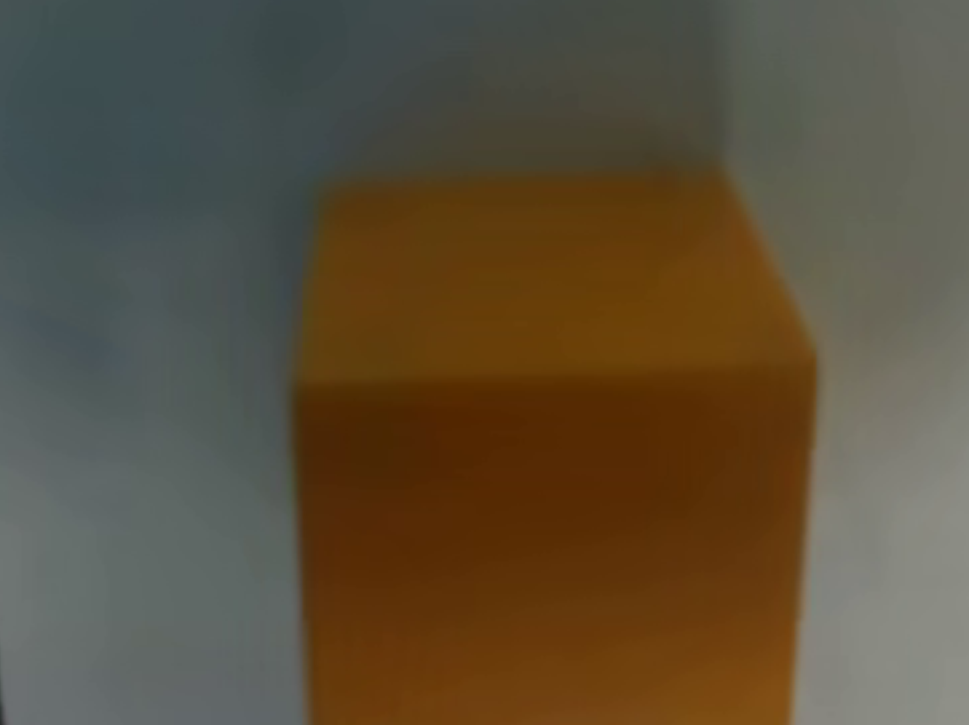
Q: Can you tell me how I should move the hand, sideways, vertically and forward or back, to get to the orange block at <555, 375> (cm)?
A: right 0; up 2; forward 0
